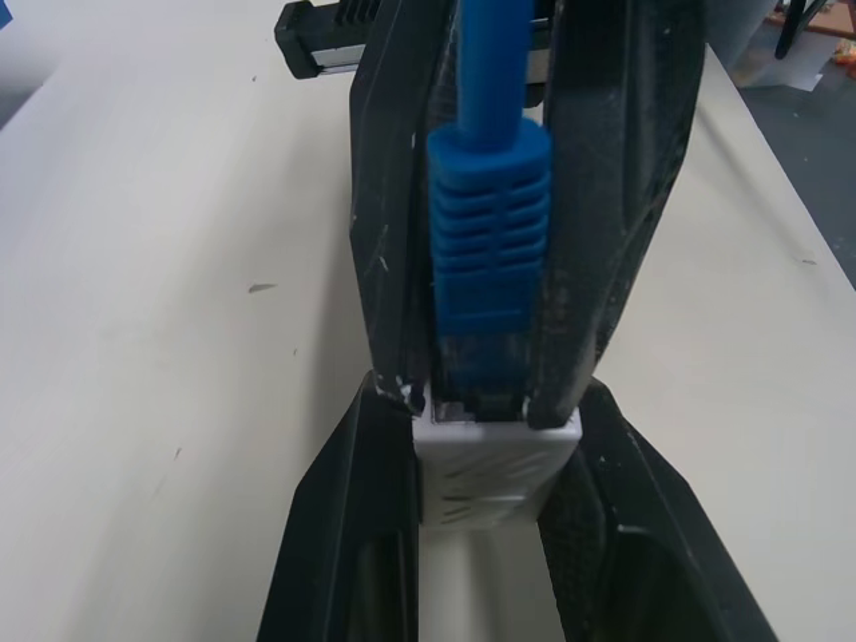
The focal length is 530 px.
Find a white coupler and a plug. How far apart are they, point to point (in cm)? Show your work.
White coupler: at (494, 462), depth ~ 6.8 cm
Plug: at (488, 228), depth ~ 5.5 cm
Gap in the image plane ~ 2.8 cm
Depth gap = 6.8 - 5.5 = 1.3 cm
Straight-line distance = sqrt(gap in the image plane**2 + depth gap**2) = sqrt(2.8**2 + 1.3**2) = 3.1 cm
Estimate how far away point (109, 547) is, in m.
0.101
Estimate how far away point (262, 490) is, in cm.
10.9
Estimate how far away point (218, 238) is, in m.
0.155
